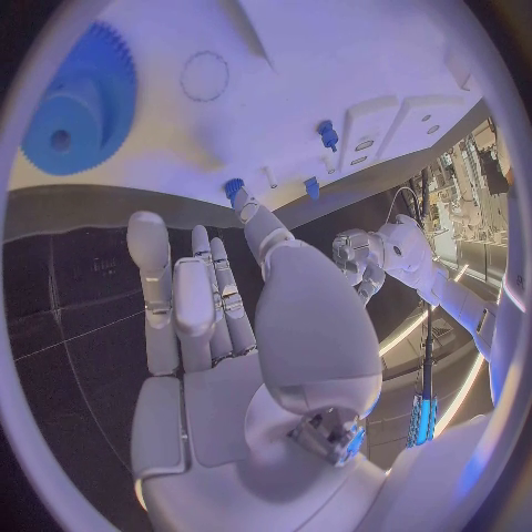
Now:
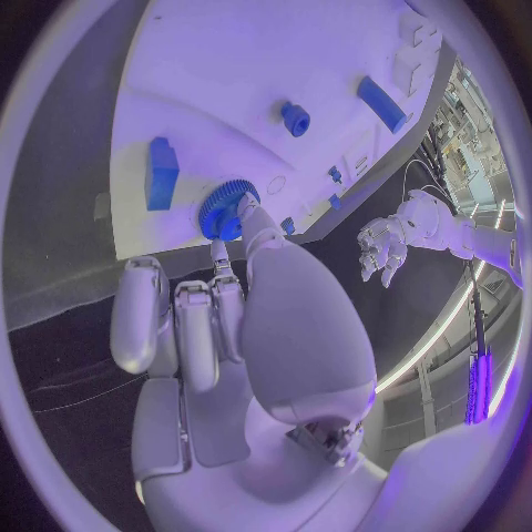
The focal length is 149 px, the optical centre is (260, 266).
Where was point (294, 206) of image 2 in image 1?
[251, 163]
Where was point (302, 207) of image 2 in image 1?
[263, 170]
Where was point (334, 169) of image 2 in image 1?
[329, 124]
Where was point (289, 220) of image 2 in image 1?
[239, 181]
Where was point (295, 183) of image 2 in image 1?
[255, 109]
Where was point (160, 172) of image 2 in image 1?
moved
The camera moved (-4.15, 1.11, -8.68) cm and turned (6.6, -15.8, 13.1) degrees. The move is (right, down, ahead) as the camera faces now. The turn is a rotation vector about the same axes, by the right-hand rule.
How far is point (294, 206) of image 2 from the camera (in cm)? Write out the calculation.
Same point in image 1: (251, 163)
Lens distortion: too large to triangulate
Depth by eye ~ 22.8 cm
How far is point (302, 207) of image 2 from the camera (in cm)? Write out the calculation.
Same point in image 1: (263, 170)
Lens distortion: too large to triangulate
Depth by eye ~ 24.9 cm
